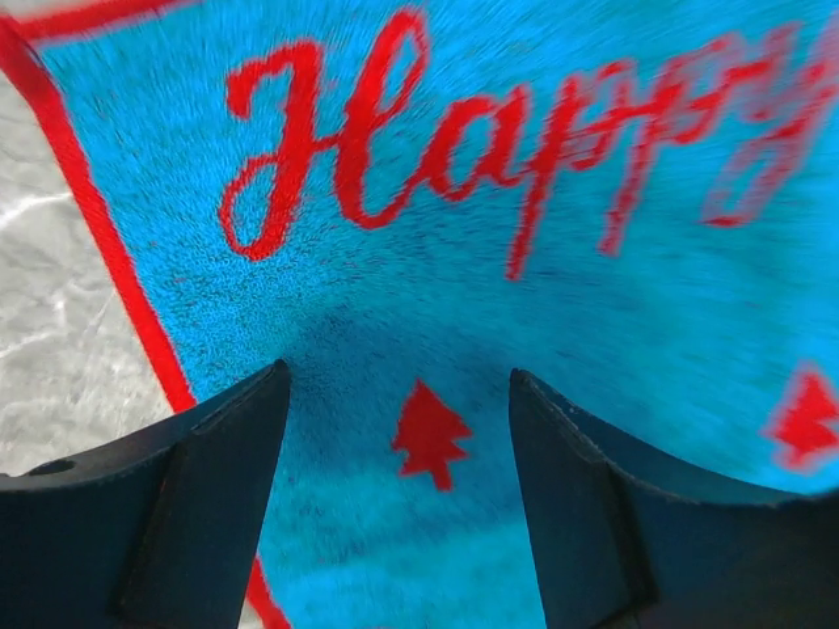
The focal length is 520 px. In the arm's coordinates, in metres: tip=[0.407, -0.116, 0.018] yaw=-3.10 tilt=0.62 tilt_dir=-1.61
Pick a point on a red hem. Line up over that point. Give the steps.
Red hem: at (28, 75)
Where the gripper would land: (397, 371)
Offset right in the image ≈ -0.094 m
Offset up in the image ≈ 0.081 m
Image right, in the arm's axes = (cos(yaw), sin(yaw)) = (cos(-3.10), sin(-3.10)) = (-0.999, -0.042)
Image up, in the arm's axes = (-sin(yaw), cos(yaw)) = (0.042, -0.999)
Move = offset right × image right + offset up × image up = -0.094 × (-0.999, -0.042) + 0.081 × (0.042, -0.999) = (0.097, -0.077) m
Target = tip + move = (0.407, -0.116) + (0.097, -0.077) = (0.504, -0.193) m
Distance to move = √(0.097² + (-0.077)²) = 0.124 m
Lined up already (within 0.02 m)? 0.124 ≥ 0.02, so no
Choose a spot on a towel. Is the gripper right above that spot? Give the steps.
Towel: at (403, 199)
Where the gripper would land: (397, 371)
Offset right in the image ≈ 0.001 m
Offset up in the image ≈ 0.051 m
Image right, in the arm's axes = (cos(yaw), sin(yaw)) = (cos(-3.10), sin(-3.10)) = (-0.999, -0.042)
Image up, in the arm's axes = (-sin(yaw), cos(yaw)) = (0.042, -0.999)
Move = offset right × image right + offset up × image up = 0.001 × (-0.999, -0.042) + 0.051 × (0.042, -0.999) = (0.001, -0.051) m
Target = tip + move = (0.407, -0.116) + (0.001, -0.051) = (0.408, -0.167) m
Distance to move = √(0.001² + (-0.051)²) = 0.051 m
Lined up (within 0.02 m)? 0.051 ≥ 0.02, so no
